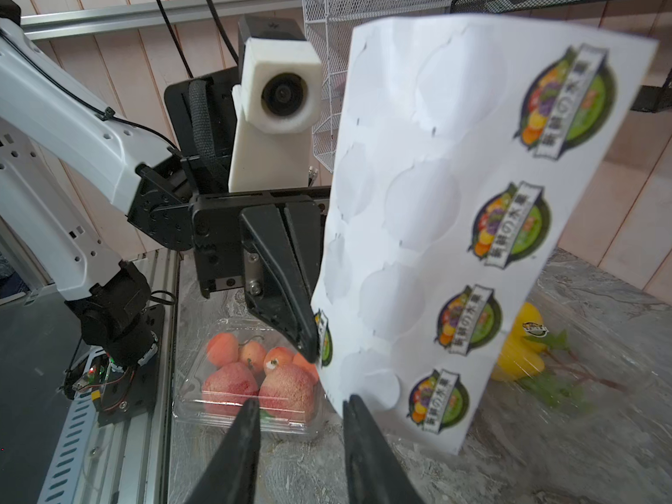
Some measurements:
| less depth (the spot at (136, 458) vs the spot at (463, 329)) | the spot at (463, 329) |
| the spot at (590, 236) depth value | 570mm |
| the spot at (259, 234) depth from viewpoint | 144mm |
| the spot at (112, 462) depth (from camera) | 323mm |
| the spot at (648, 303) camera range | 478mm |
